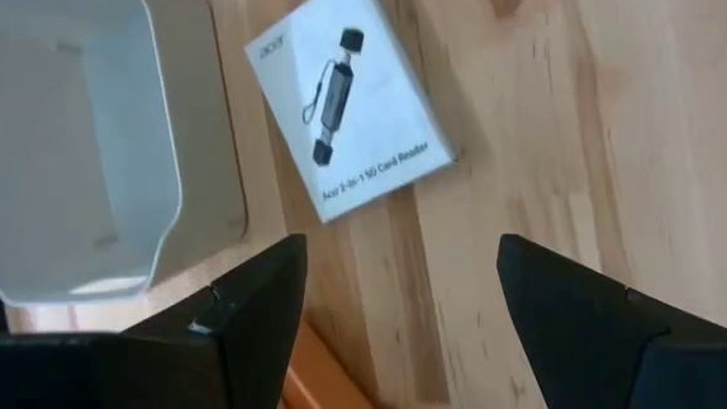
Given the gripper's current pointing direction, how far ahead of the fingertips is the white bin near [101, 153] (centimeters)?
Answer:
21.0 centimeters
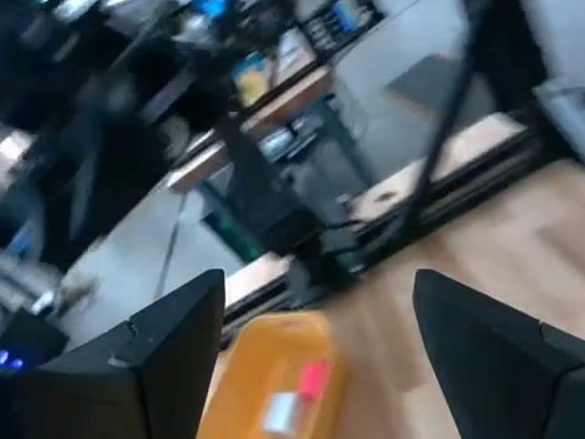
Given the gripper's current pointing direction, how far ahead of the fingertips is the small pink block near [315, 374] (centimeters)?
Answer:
31.0 centimeters
